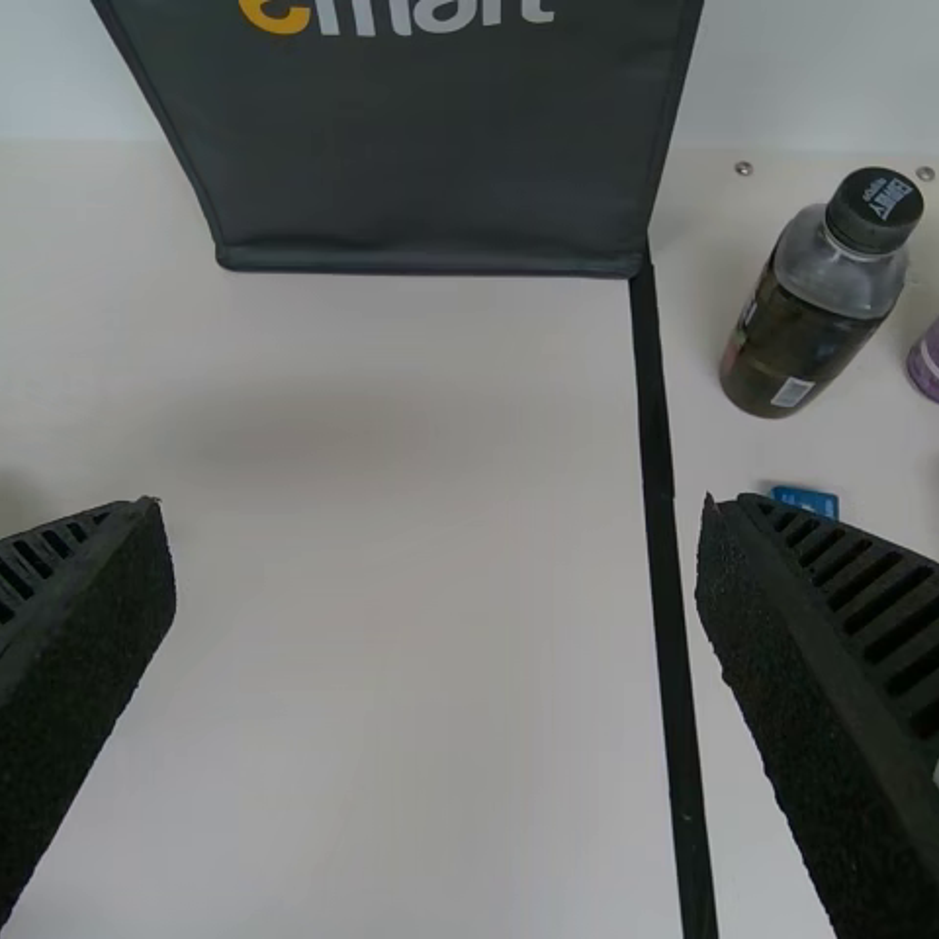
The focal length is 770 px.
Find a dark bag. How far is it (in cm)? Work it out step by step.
Pixel: (353, 135)
Opposite edges: (169, 137), (668, 137)
Size in pixels = 668 − 169 = 499 px
Actual size ≈ 28.9 cm
Depth = focal length × actual size ÷ size in pixels = 770 × 28.9 ÷ 499 = 44.6 cm
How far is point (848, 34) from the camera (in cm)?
51.7
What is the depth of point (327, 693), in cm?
42.1
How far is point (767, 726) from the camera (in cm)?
8.8
